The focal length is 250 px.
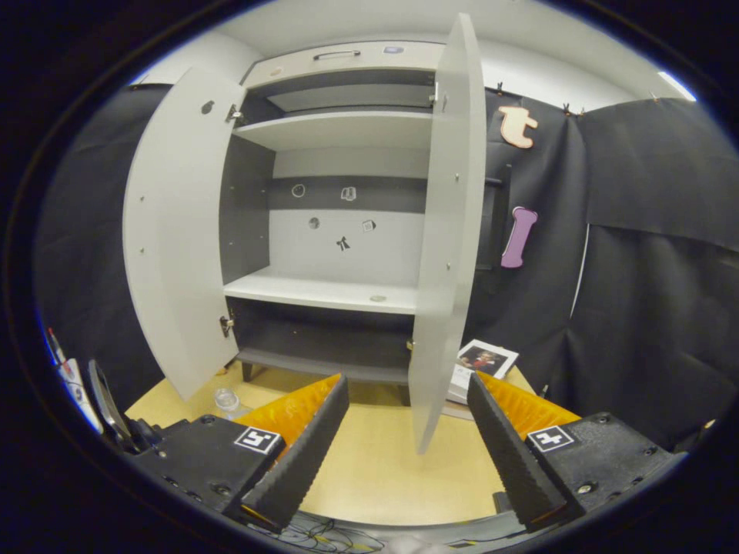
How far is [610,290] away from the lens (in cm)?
64.0

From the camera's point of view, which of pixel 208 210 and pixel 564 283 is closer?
pixel 208 210

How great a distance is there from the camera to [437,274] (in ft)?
0.968

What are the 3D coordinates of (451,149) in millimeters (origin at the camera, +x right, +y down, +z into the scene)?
(89, -169, 238)

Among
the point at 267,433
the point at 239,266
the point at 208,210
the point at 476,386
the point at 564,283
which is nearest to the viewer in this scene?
the point at 267,433

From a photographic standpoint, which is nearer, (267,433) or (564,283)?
(267,433)

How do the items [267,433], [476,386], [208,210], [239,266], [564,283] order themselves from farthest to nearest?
[564,283] > [239,266] > [208,210] > [476,386] > [267,433]

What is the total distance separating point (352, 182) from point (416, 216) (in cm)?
21.7

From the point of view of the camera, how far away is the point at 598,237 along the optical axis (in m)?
0.699

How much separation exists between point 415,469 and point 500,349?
1.639ft

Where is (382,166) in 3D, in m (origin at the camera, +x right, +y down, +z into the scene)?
(0.027, -0.360, 0.643)

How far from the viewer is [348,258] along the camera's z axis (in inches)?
28.96

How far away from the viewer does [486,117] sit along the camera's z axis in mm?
770

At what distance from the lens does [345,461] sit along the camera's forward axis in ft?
1.230

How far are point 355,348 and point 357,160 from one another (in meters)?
0.627

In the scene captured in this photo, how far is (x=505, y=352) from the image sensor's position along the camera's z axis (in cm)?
64.2

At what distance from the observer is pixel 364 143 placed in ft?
1.968

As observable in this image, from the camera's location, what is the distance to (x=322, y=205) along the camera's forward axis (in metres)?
0.705

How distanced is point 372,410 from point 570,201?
3.894 ft

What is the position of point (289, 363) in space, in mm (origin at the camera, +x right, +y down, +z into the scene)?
(-222, 260, 605)

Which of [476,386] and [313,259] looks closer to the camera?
[476,386]

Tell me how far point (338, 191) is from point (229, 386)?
74.8 centimetres

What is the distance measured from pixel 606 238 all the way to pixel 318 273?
115.3 cm
